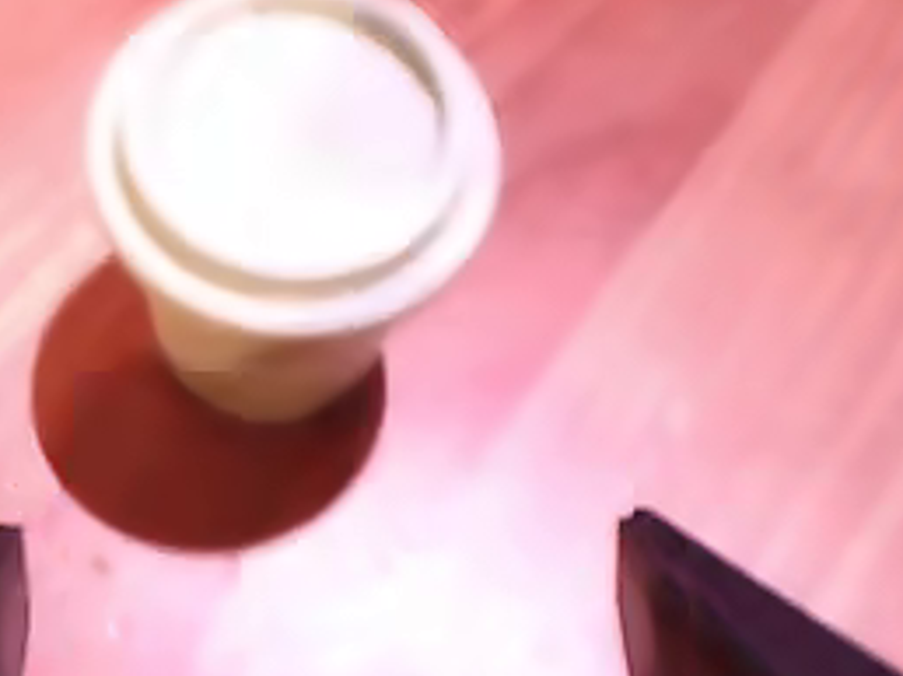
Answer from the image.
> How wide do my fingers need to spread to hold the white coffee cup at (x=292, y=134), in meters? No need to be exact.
0.04 meters
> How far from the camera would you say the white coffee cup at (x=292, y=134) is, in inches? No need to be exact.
5 inches
